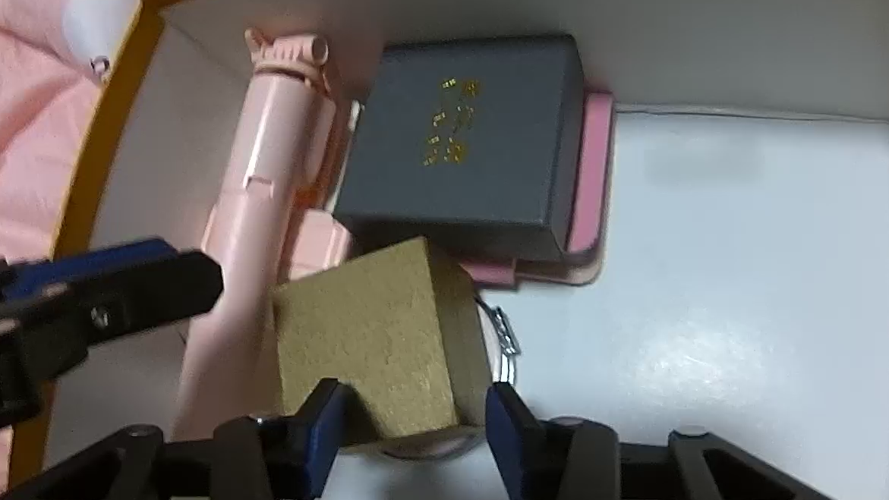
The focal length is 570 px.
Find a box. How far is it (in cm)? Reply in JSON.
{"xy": [802, 291], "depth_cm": 17.3}
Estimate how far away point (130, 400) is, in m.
0.201
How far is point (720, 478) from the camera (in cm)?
7.8
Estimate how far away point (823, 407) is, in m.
0.159
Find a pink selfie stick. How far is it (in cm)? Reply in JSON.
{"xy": [279, 144], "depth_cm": 19.9}
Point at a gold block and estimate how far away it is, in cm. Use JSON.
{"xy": [389, 322], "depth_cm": 15.1}
